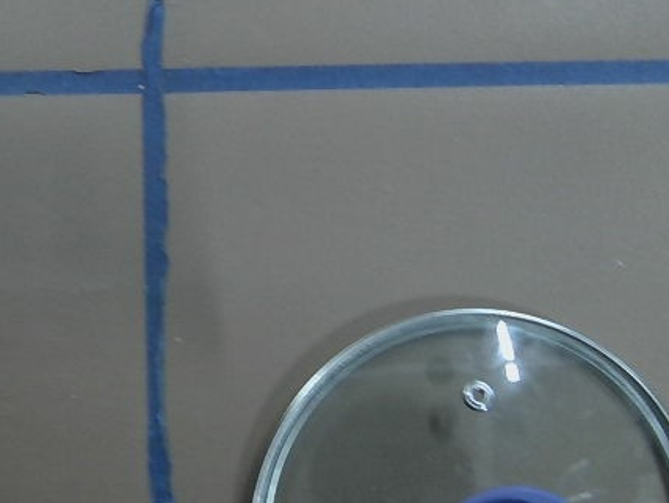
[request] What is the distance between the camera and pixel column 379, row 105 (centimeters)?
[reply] approx. 29.2 centimeters
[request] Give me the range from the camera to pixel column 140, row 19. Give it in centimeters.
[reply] approx. 28.6 centimeters
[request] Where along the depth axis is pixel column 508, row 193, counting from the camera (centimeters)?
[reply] approx. 29.3 centimeters
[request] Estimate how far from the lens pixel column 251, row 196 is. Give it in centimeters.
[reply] approx. 28.5 centimeters
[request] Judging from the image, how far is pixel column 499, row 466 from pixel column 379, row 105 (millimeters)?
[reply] approx. 148 millimeters
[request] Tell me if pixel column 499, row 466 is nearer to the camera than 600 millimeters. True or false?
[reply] true
